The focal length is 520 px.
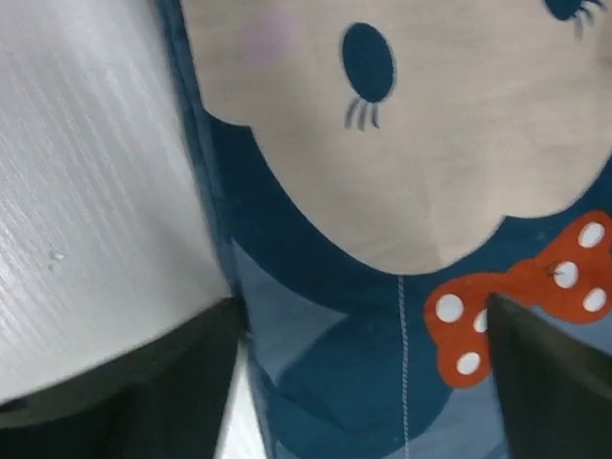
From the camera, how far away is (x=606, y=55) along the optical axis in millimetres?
141

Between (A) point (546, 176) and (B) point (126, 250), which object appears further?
(A) point (546, 176)

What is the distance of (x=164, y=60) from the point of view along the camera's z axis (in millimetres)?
116

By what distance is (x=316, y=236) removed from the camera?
14.4 cm

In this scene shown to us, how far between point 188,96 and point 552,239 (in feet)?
0.401

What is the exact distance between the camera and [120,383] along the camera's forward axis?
87mm

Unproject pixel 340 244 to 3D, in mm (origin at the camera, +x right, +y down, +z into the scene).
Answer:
(10, 4, 147)

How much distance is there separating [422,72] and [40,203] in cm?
9.6

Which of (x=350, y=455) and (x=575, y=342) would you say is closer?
(x=575, y=342)

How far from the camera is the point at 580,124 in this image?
15.0cm

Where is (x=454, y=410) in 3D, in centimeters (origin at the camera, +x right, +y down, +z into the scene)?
(5.5, 6.8, 18.9)

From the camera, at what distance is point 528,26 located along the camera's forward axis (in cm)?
13.2

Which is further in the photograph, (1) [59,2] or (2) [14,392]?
(2) [14,392]

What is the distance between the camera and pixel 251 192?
134mm

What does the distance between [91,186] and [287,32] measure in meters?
0.057

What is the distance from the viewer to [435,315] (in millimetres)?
167

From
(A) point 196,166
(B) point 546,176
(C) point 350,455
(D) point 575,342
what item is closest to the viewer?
(D) point 575,342

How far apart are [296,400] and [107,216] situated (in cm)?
8.3

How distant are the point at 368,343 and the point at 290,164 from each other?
66 millimetres

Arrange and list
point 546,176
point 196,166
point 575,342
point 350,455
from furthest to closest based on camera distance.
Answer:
point 350,455, point 546,176, point 196,166, point 575,342

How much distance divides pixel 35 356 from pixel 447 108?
124 mm

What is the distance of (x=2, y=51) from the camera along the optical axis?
109 millimetres

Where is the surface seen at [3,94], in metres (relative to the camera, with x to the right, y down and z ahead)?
(-0.061, -0.028, 0.112)
